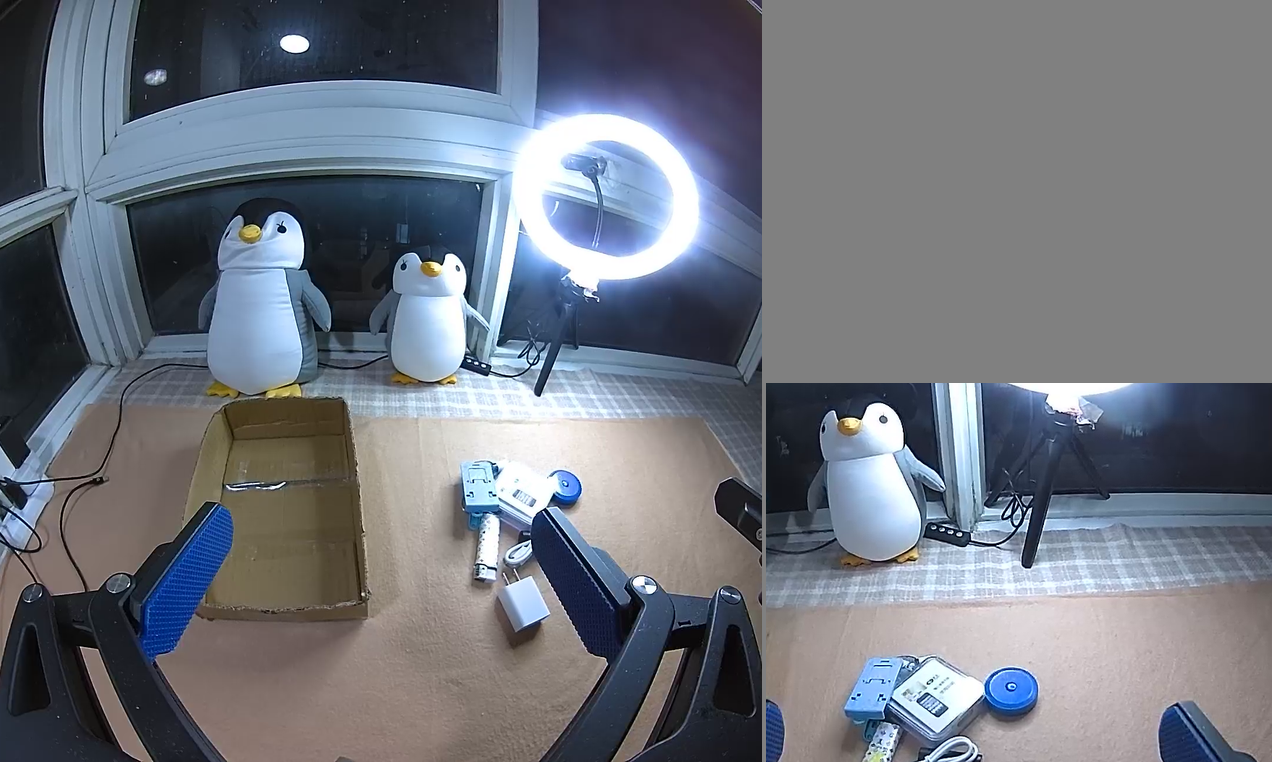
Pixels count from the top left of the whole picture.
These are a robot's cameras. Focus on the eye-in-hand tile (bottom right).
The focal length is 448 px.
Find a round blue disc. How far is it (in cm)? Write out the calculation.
Location: (1011, 691)
Endpoints: (984, 692), (1038, 692)
Span in the image = 1038 - 984 = 54 px
Physical span ≈ 4.8 cm
Distance from the camera = focal length * physical span / span in the image = 448 * 4.8 / 54 = 39.8 cm
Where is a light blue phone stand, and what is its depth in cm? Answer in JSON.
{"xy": [871, 690], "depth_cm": 38.0}
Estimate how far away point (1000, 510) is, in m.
0.65
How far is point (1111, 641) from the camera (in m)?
0.45
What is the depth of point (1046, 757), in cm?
35.0
